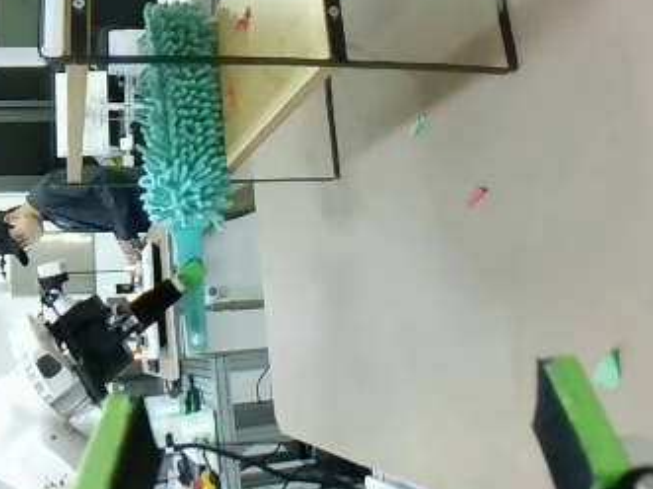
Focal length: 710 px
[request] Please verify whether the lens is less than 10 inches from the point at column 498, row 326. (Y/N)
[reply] N
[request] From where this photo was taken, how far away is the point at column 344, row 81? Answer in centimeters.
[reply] 86.7 centimeters
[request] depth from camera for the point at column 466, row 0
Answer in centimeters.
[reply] 59.5 centimeters
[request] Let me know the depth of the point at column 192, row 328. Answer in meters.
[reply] 0.787 meters
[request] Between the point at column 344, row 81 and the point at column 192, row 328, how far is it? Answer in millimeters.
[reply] 354 millimeters
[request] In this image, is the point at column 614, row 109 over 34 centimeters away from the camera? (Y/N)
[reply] Y
